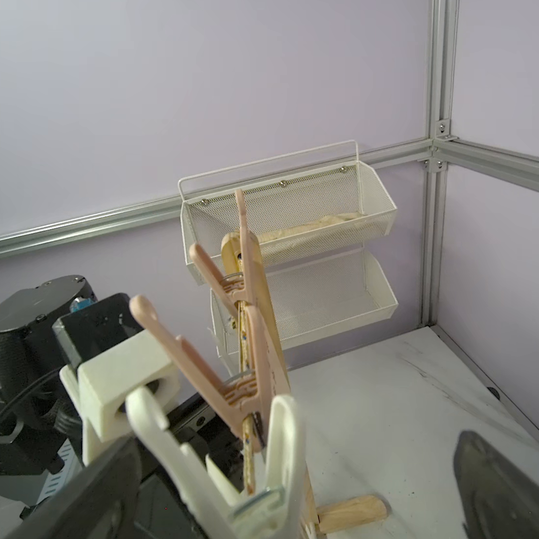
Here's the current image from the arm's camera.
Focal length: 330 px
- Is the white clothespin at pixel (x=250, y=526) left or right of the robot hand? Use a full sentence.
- With respect to the fingers, the white clothespin at pixel (x=250, y=526) is located on the left.
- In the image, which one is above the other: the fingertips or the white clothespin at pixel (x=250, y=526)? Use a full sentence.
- The fingertips appear above the white clothespin at pixel (x=250, y=526) in the image.
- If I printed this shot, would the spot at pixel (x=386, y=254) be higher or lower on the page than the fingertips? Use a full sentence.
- In the shot, the spot at pixel (x=386, y=254) appears higher than the fingertips.
